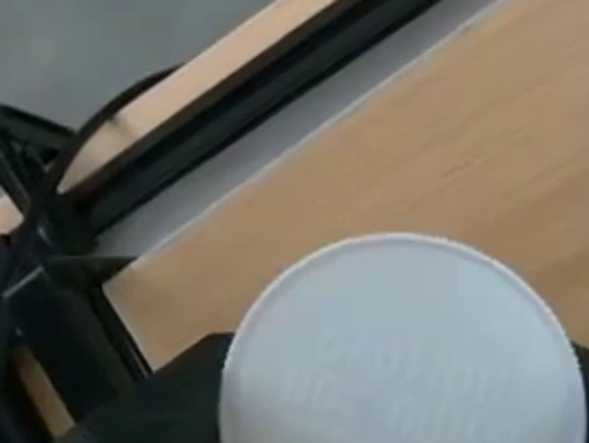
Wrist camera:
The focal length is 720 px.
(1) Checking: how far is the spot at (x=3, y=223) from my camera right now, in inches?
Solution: 12.2 in
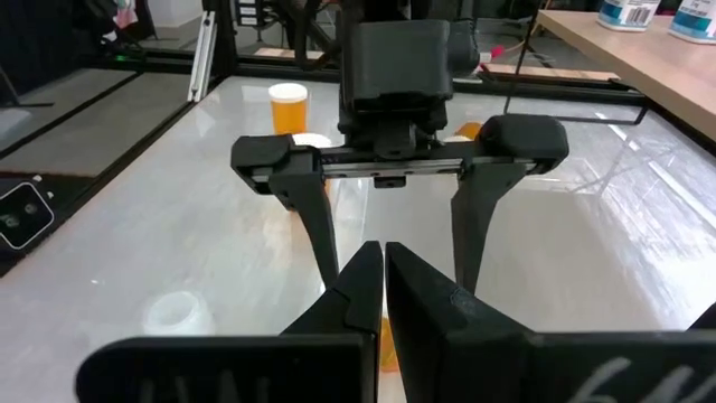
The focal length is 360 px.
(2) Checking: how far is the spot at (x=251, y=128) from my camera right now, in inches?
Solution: 19.6 in
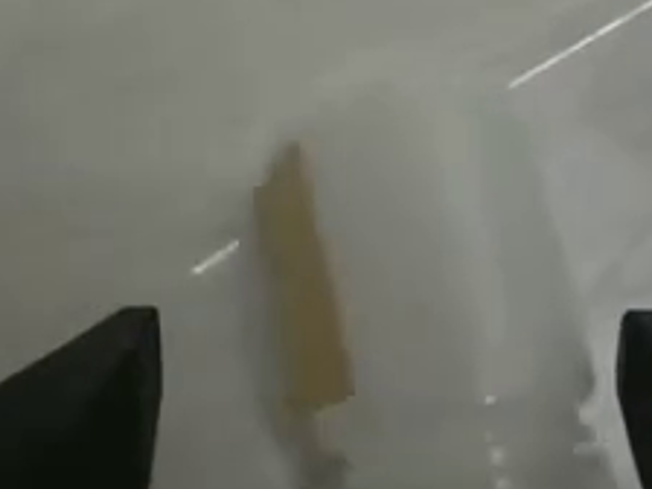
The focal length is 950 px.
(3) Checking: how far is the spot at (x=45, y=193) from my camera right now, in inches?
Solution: 5.1 in
